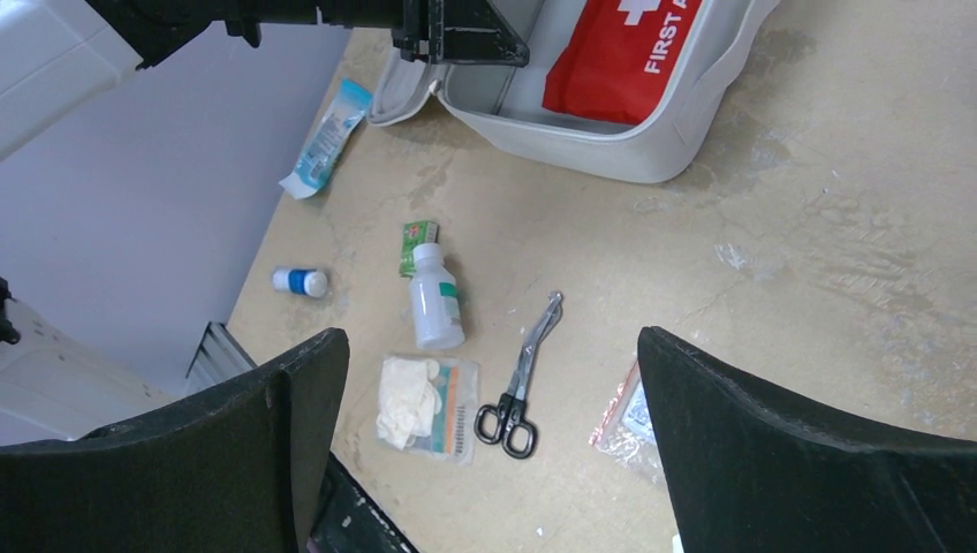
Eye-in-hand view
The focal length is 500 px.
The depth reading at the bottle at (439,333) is 45.2 centimeters.
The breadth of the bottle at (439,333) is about 4.2 centimeters.
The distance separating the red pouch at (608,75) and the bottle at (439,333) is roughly 26.4 centimeters.
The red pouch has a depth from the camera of 41.2 centimeters.
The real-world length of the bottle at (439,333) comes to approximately 10.5 centimeters.
